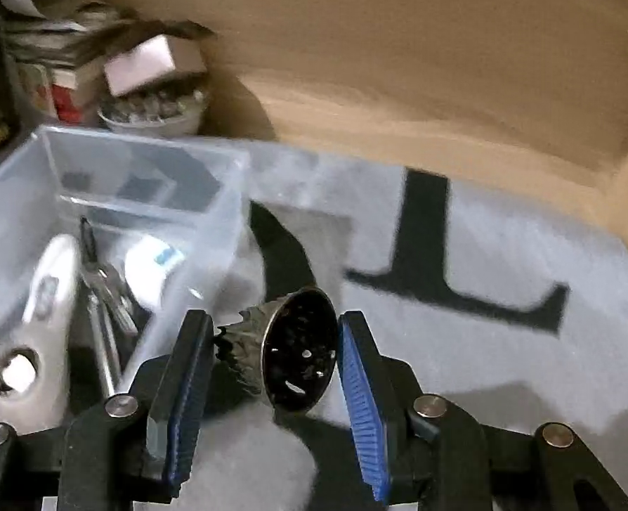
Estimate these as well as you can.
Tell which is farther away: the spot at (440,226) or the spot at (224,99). the spot at (224,99)
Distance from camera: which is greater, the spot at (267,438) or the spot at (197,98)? the spot at (197,98)
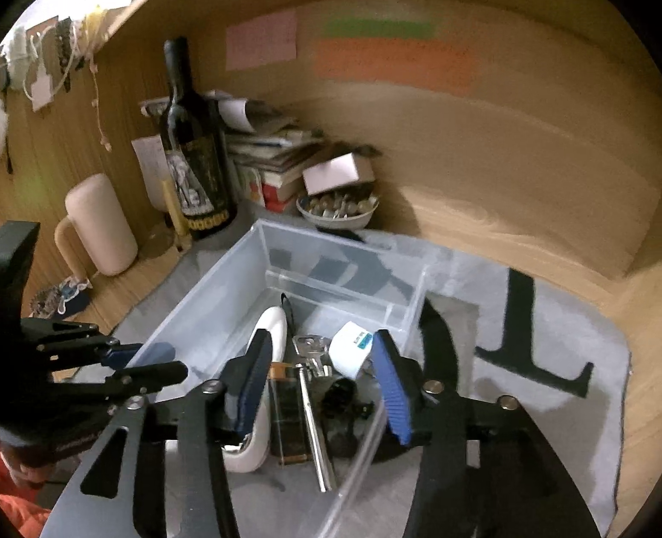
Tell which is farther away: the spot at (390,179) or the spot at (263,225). the spot at (390,179)
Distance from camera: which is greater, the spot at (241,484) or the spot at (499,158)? the spot at (499,158)
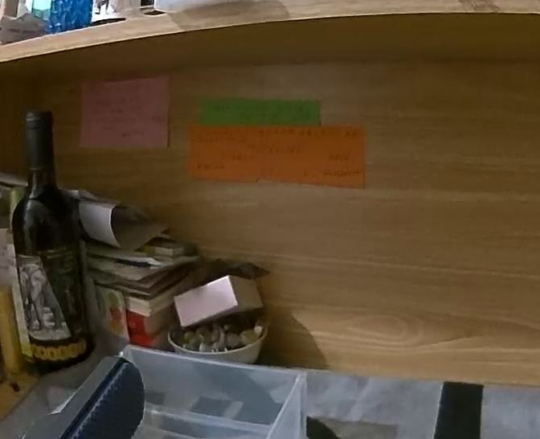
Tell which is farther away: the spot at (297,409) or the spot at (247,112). the spot at (247,112)
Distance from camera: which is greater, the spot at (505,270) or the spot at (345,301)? the spot at (345,301)
